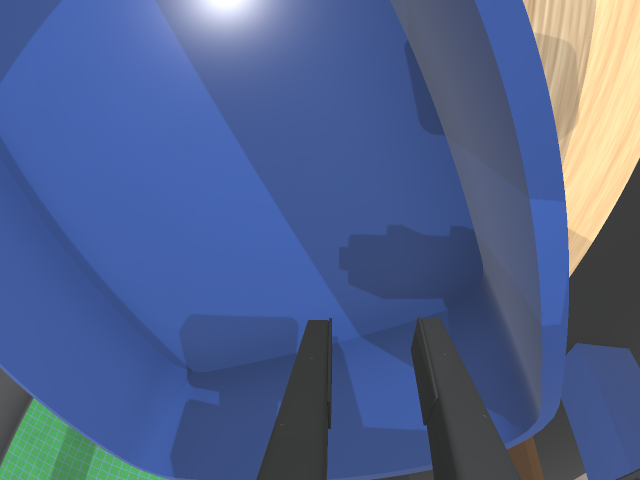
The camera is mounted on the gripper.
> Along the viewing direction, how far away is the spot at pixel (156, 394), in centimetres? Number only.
21.1
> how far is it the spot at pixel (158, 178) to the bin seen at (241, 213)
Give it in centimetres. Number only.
4.4
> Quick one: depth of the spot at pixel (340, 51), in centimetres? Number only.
11.7
